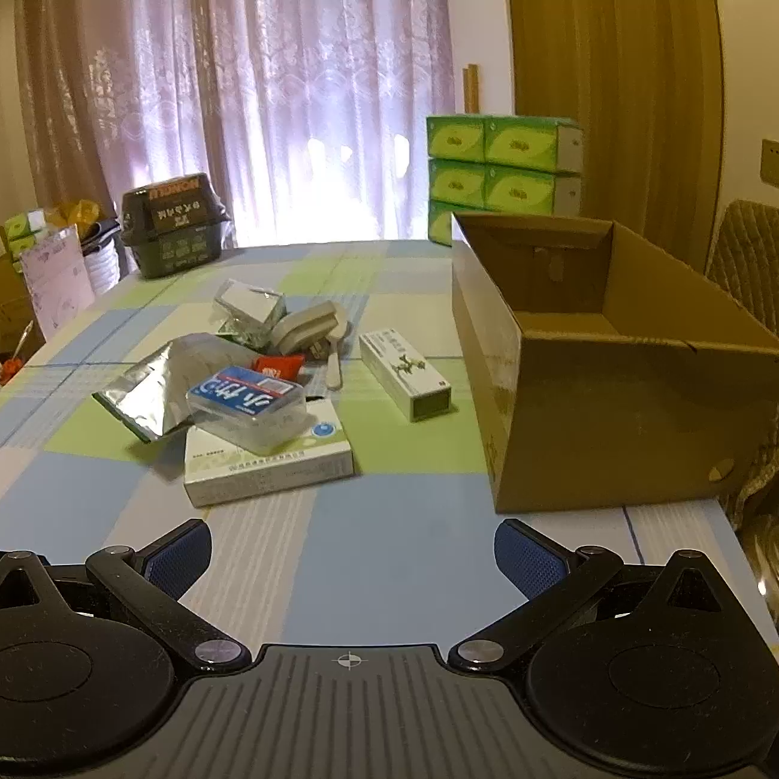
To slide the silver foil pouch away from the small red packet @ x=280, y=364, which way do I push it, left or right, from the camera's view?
left

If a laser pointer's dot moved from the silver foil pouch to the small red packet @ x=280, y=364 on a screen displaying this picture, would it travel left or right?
right

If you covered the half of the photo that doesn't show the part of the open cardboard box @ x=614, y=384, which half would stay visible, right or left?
right

